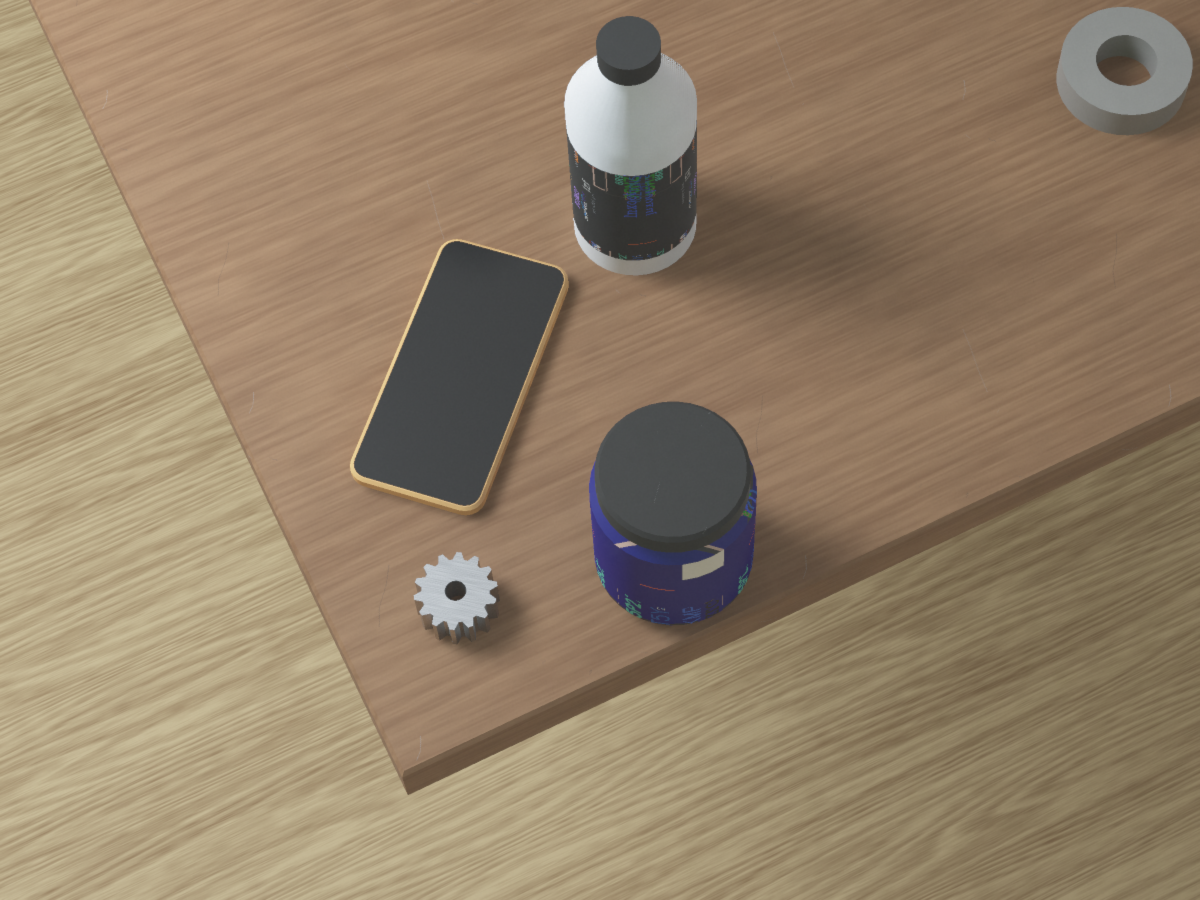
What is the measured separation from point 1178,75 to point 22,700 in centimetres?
107.0

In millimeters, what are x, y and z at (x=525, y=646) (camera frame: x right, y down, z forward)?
(-36, 94, 1202)

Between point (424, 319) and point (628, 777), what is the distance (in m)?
0.73

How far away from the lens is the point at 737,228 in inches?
51.19

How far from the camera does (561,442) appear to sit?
1249mm

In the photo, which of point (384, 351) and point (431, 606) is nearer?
point (431, 606)

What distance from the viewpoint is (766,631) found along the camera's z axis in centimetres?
197.1

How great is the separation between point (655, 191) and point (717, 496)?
0.18 m

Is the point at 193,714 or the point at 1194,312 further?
the point at 193,714

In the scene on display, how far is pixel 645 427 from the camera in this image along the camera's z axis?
3.747ft

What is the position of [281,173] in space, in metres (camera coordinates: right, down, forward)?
(-0.167, -0.145, 1.324)

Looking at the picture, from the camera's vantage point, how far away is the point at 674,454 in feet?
3.73

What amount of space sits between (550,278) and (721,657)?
0.73 meters

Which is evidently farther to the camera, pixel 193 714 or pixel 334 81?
pixel 193 714

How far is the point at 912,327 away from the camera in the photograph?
1271 mm

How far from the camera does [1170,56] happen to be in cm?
131.5

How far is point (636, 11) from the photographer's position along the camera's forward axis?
1362 millimetres

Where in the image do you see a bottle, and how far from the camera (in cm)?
(632, 151), 118.9 cm
